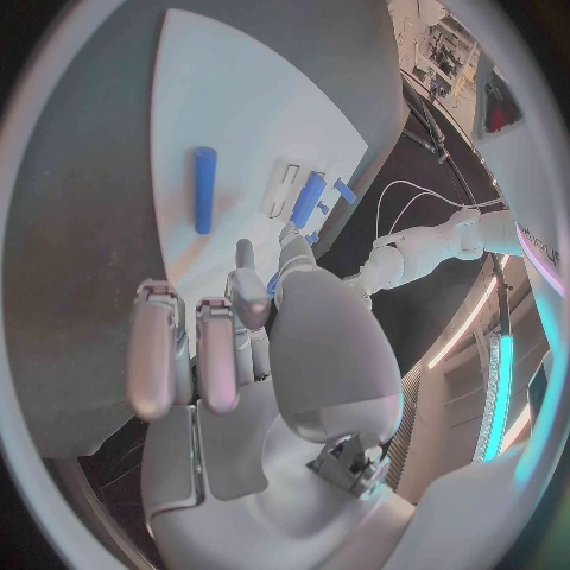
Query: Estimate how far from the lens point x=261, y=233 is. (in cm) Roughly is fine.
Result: 21 centimeters
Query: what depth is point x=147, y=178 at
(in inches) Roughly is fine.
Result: 3 inches
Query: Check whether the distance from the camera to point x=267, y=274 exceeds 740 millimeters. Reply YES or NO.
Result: NO
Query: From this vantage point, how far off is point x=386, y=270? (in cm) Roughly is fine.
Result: 34 centimeters
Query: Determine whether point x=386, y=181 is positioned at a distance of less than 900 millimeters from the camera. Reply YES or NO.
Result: YES
